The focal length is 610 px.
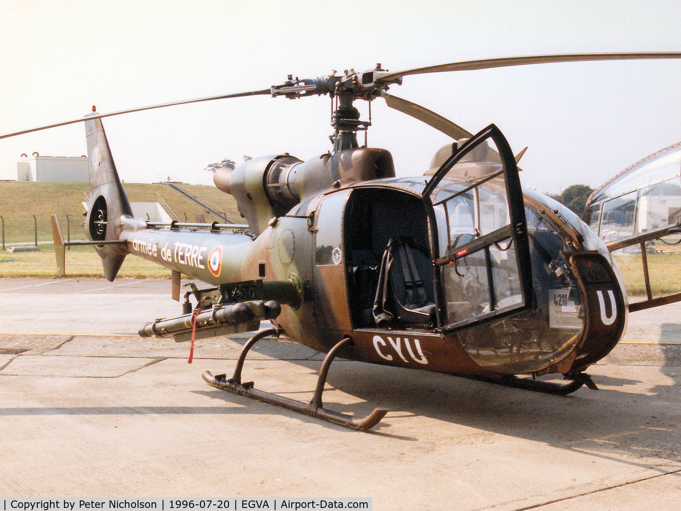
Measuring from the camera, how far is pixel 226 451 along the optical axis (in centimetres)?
458

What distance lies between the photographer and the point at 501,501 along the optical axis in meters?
3.51

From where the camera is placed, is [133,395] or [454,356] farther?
[133,395]

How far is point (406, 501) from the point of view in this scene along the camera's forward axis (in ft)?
11.7

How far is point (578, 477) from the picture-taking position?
3872mm

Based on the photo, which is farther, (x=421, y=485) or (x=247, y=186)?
(x=247, y=186)

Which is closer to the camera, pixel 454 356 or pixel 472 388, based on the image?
pixel 454 356

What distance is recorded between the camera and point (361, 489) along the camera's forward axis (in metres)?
3.76

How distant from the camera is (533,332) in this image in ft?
14.6

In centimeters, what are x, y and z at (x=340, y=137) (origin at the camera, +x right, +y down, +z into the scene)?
(0, -127, 662)

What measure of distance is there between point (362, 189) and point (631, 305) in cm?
261

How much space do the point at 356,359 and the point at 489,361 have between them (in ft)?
5.33

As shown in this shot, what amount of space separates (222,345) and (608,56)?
6917 millimetres

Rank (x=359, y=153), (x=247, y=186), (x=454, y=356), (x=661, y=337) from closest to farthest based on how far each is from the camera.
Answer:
(x=454, y=356) < (x=359, y=153) < (x=247, y=186) < (x=661, y=337)

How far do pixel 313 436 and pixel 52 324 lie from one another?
25.7 feet

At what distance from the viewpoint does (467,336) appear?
15.3 feet

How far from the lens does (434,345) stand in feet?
15.9

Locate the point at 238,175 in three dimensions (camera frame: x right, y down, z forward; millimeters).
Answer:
(-1289, -1012, 7722)

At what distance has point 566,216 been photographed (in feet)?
15.6

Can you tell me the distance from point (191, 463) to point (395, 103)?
4.05m

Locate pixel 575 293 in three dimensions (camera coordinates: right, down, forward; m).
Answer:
(1.66, 0.27, 4.31)

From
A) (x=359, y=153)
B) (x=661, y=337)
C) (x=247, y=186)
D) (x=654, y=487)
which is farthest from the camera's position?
(x=661, y=337)

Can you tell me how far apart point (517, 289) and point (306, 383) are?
3353 mm
